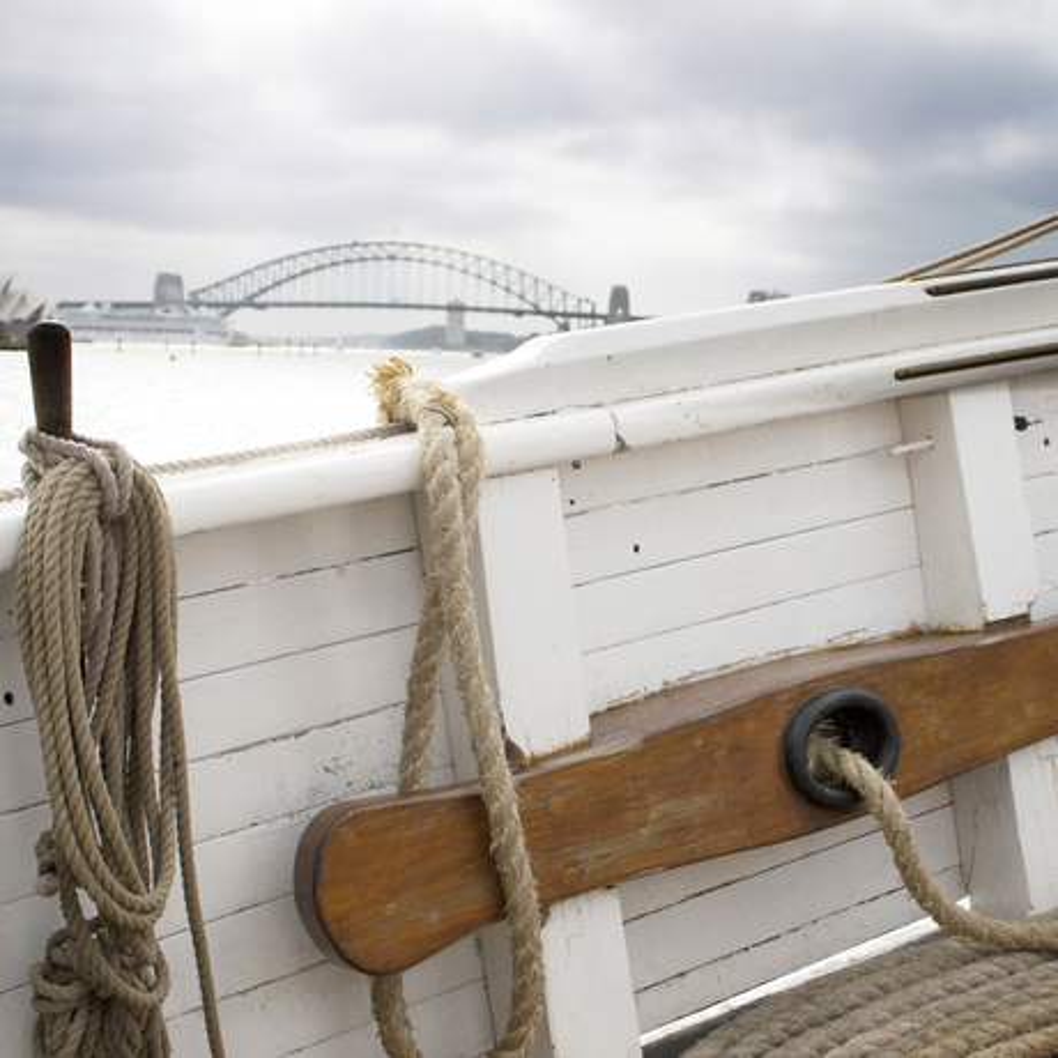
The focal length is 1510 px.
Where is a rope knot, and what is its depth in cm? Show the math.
Position in the image: (86, 454)
Edges: (19, 442), (132, 484)
Apparent size = √((132 - 19)² + (484 - 442)²) = 121 px
True size ≈ 12.4 cm
Depth = focal length × true size / apparent size = 1510 × 12.4 / 121 = 154.7 cm
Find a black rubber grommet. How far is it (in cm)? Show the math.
Position in the image: (849, 732)
Edges: (792, 783), (884, 702)
Apparent size = √((884 - 792)² + (783 - 702)²) = 123 px
True size ≈ 15.5 cm
Depth = focal length × true size / apparent size = 1510 × 15.5 / 123 = 190.3 cm
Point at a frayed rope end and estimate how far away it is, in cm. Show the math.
Position in the image: (389, 389)
Edges: (389, 422), (392, 359)
Apparent size = √((392 - 389)² + (422 - 359)²) = 63 px
True size ≈ 7.7 cm
Depth = focal length × true size / apparent size = 1510 × 7.7 / 63 = 184.6 cm
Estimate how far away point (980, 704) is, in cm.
198.6
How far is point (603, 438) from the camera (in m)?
1.82
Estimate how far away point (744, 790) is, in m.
1.84
